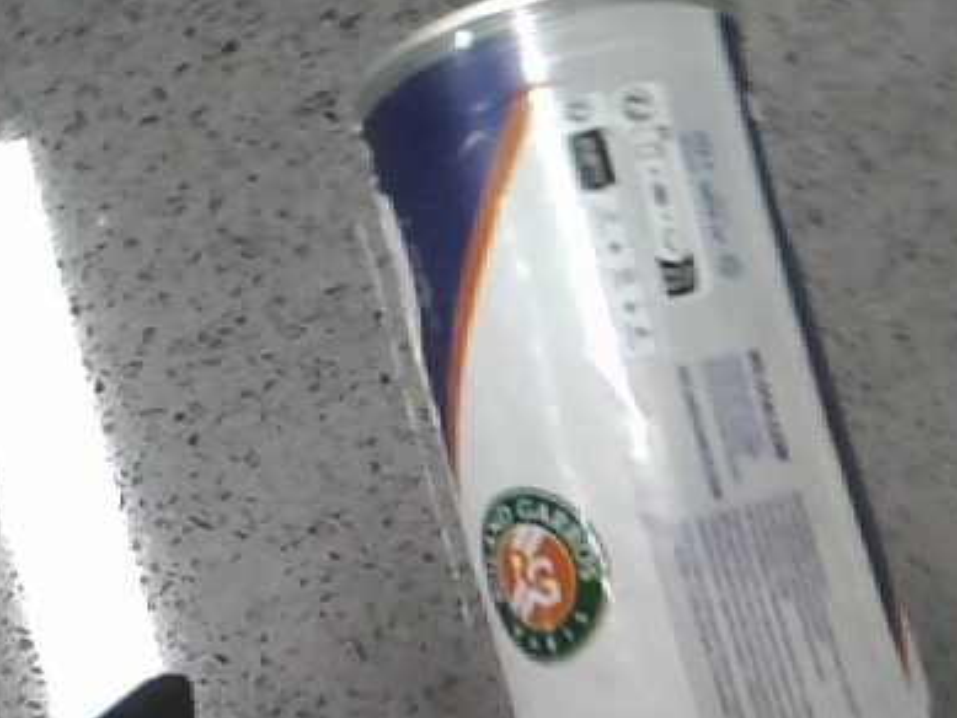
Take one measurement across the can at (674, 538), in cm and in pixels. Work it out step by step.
True size ≈ 6.7 cm
Edges: (483, 594), (861, 484)
Size in the image = √((861 - 483)² + (594 - 484)²) = 394 px
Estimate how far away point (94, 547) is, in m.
0.241
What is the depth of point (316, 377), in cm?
25.2
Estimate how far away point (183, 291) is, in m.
0.250
